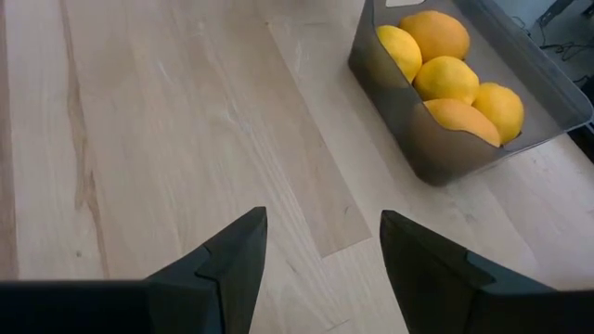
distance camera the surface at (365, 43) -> roughly 29.0 centimeters
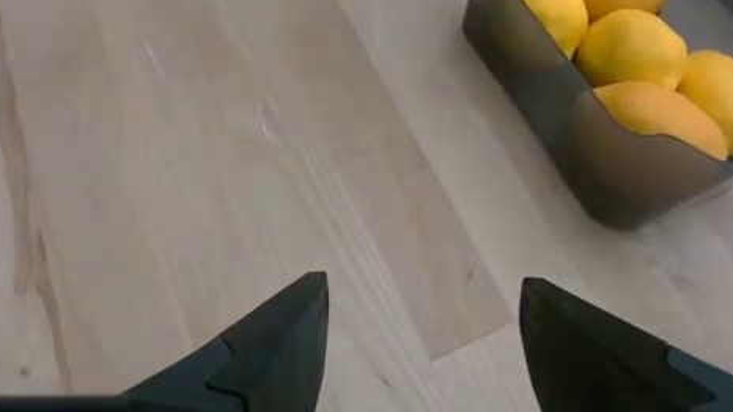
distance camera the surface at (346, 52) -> roughly 30.9 centimeters
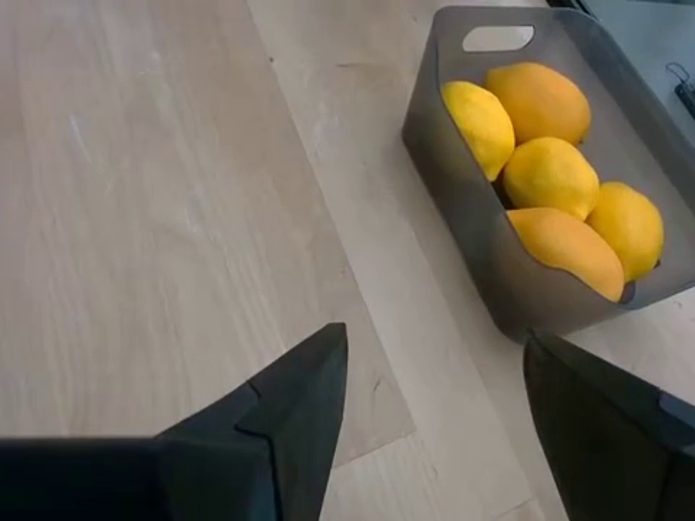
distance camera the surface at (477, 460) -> roughly 22.9 centimeters
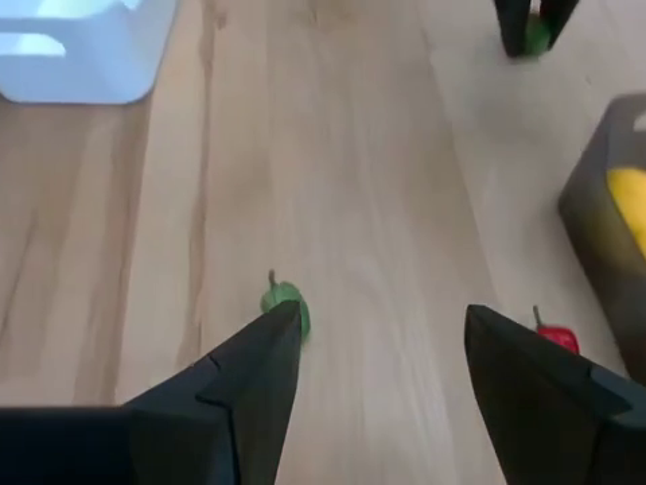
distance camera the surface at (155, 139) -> roughly 34.3 centimeters
